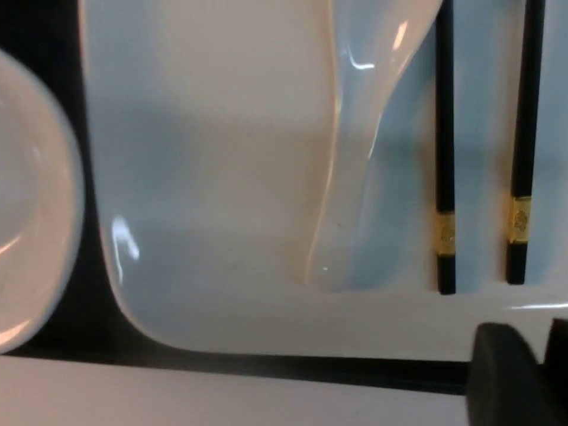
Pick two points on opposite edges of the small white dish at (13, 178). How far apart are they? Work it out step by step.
True size: about 11.6 cm
Edges: (13, 60), (13, 348)
Apparent size = 348 - 60 = 288 px
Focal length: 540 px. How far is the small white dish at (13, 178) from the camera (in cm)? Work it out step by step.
Depth = focal length * true size / apparent size = 540 * 11.6 / 288 = 21.8 cm
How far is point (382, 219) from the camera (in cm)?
21.7
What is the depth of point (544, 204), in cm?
21.1
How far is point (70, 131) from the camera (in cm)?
19.8
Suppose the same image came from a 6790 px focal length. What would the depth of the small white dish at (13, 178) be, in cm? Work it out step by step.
Depth = focal length * true size / apparent size = 6790 * 11.6 / 288 = 273.5 cm
